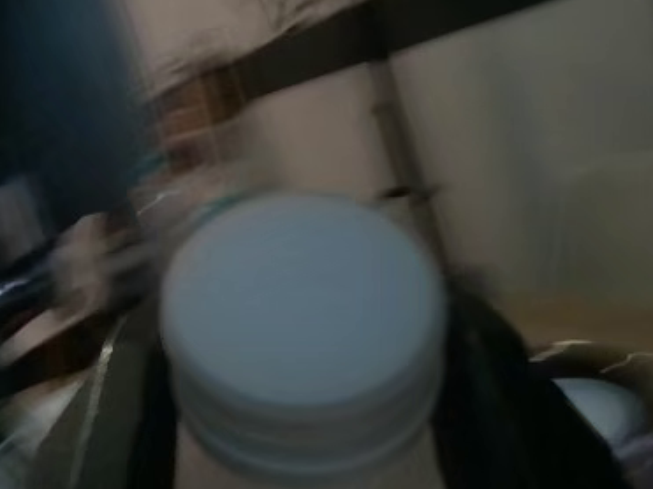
**Question:** The white cap width? Round it.
**Answer:** Around 3 centimeters, I'd say.

